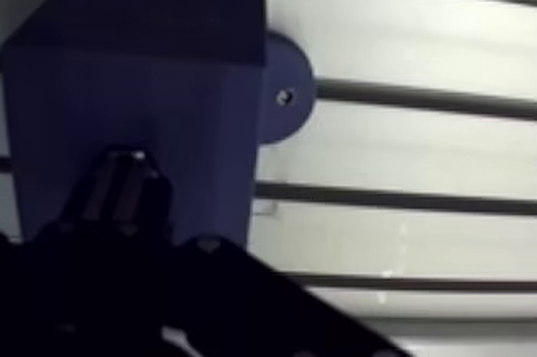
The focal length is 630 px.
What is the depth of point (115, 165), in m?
0.170
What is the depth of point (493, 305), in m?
0.301
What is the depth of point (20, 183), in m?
0.184
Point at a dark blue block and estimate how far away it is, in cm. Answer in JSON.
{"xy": [134, 59], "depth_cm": 16.5}
